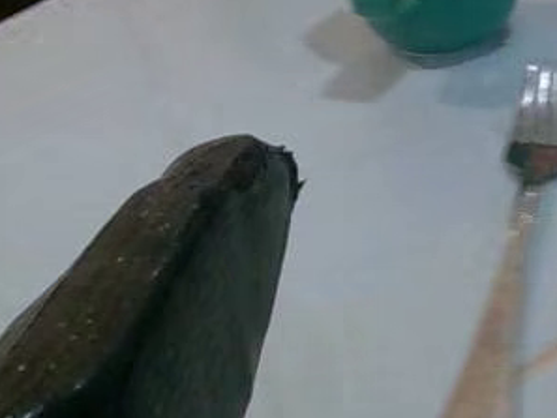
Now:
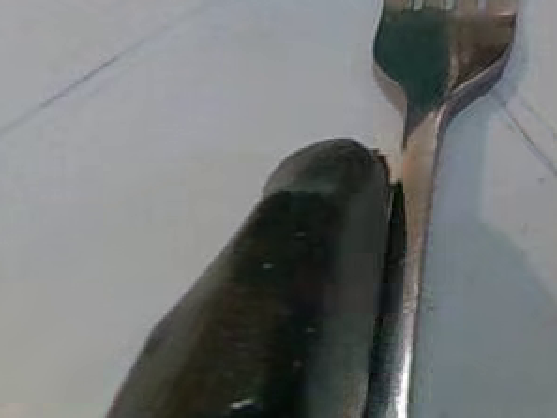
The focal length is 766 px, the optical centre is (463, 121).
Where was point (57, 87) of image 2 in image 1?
[343, 162]
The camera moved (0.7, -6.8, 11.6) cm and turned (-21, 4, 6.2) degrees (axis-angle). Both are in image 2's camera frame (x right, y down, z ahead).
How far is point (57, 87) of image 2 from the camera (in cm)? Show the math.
Same point in image 1: (343, 162)
Lens distortion: small
With the camera's turn undone = (343, 162) rotated by (21, -4, -6.2) degrees = (270, -111)
Shift in x = 270 - 57 = 213 px
Pixels from centre = 270 - 463 = -193 px
Depth = (focal length · move right - pixels from centre · move ahead) / shift = (766 · 0.7 - (-193) · 11.6) / 213 = (536.2 - (-2238.8)) / 213 = 2775 / 213 = 13.0 cm
